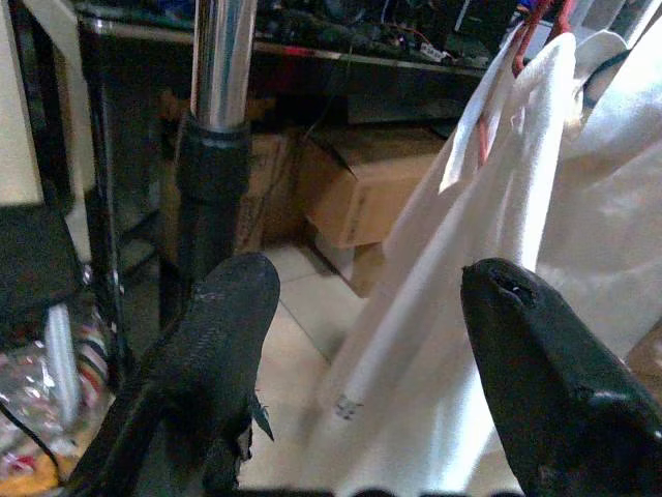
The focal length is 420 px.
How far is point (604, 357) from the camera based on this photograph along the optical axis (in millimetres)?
64

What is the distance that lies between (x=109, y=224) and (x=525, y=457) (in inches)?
25.13

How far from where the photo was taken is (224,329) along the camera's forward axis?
6.8 cm

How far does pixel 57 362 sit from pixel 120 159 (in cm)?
32.6

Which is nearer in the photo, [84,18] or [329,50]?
[84,18]

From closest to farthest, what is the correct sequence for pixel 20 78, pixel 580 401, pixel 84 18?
pixel 580 401 → pixel 84 18 → pixel 20 78

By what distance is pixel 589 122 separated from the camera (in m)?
0.307

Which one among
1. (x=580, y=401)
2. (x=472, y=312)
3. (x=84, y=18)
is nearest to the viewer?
(x=580, y=401)

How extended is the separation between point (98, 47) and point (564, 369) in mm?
532

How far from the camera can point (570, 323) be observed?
70mm

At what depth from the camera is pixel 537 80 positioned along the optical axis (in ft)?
0.854

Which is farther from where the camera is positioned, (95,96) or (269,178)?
(269,178)

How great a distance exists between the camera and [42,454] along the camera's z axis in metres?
0.648

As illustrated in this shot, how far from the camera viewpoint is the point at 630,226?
1.040ft

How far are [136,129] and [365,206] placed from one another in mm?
580

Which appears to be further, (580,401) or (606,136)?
(606,136)

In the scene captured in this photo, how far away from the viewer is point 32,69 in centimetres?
100.0

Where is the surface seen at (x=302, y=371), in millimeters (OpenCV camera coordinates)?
(-74, 291, 1010)

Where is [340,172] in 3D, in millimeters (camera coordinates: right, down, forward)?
(17, -181, 990)

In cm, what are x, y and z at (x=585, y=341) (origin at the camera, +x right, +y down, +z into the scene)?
(4.1, 1.5, 6.7)

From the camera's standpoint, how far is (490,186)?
0.277 metres

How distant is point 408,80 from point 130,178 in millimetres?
534

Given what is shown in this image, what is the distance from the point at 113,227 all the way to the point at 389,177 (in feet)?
2.014
